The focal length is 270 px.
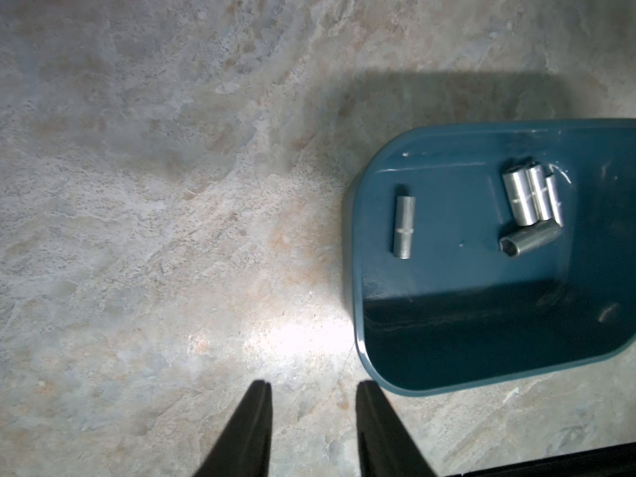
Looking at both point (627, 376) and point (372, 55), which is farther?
point (627, 376)

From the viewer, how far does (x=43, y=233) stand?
18.3 centimetres

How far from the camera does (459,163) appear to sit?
227 millimetres

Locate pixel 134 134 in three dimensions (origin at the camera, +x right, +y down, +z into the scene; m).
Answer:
(-0.128, -0.068, 0.185)

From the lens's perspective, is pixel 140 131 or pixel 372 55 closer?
pixel 140 131

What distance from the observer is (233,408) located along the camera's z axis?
227mm

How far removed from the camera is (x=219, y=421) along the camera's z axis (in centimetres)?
22.7

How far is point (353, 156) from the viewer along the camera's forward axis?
8.46 inches

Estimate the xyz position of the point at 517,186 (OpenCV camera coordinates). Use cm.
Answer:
(17.0, -4.1, 23.0)

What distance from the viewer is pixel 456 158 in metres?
0.220

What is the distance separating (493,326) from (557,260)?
9.1 cm

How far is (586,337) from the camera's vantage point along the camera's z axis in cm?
22.0

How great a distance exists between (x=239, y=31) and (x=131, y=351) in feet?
0.776

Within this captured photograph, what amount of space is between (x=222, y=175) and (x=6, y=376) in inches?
8.27

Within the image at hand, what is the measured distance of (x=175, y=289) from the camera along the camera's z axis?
20.5 cm

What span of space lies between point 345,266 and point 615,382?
35.3 cm

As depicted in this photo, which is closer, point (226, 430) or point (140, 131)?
point (226, 430)

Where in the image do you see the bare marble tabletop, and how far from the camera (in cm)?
[122, 206], 19.0 cm
